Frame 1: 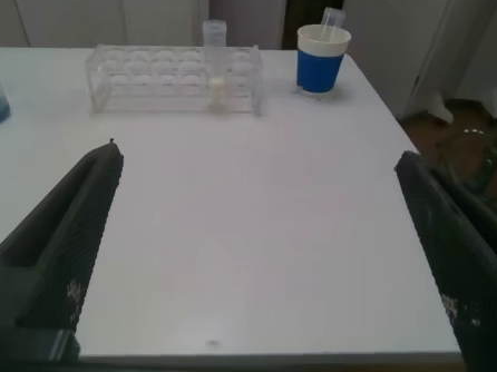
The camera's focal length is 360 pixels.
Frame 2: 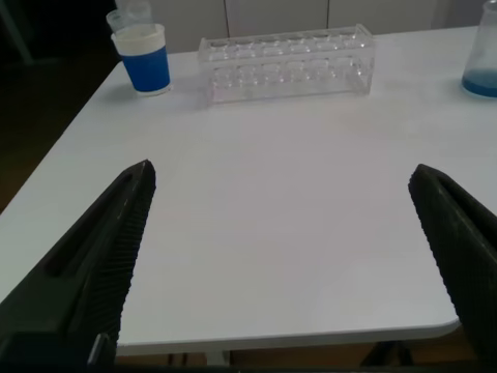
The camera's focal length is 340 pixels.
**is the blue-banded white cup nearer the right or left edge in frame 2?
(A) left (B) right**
(A) left

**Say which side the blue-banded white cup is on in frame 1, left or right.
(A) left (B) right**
(B) right

